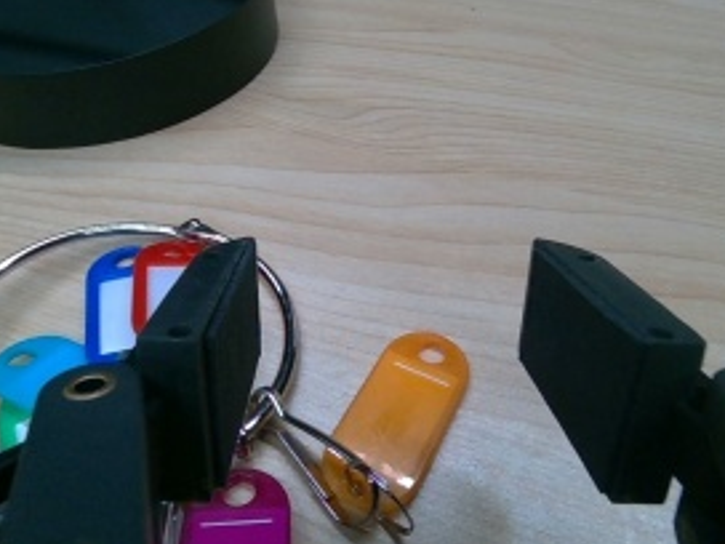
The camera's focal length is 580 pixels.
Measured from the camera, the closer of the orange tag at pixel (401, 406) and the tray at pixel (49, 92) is the orange tag.
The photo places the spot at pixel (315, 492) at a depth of 12.2 cm.
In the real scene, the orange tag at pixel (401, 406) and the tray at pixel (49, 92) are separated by 15.6 cm, point to point.
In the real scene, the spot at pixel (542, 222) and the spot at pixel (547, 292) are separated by 8.9 cm, point to point.
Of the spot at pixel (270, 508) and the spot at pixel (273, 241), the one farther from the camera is the spot at pixel (273, 241).
